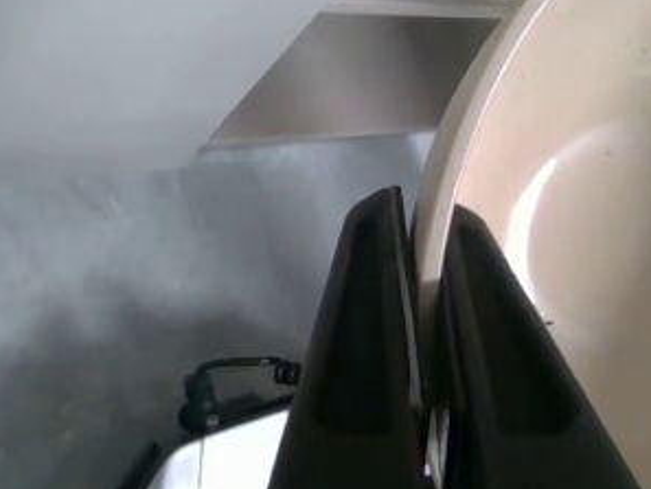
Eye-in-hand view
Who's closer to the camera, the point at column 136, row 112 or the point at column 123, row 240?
The point at column 136, row 112.
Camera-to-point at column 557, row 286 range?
163 millimetres.
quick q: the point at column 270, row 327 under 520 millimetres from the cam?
No.
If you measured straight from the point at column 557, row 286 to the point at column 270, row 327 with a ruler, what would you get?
757 millimetres.
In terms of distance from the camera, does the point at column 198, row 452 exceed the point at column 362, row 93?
No.
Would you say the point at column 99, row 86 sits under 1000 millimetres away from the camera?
Yes.
